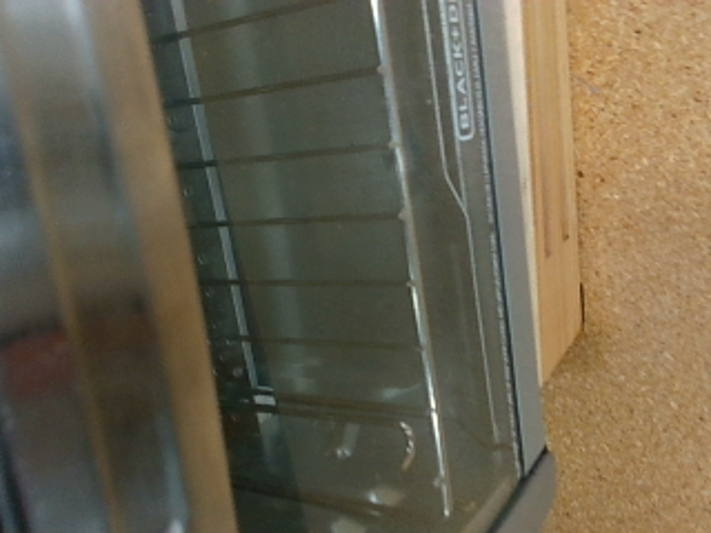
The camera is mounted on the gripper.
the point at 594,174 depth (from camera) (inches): 10.9
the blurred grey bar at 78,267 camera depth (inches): 2.3
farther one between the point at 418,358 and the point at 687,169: point at 687,169
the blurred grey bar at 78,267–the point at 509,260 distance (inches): 7.0
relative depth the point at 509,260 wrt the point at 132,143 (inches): 6.3
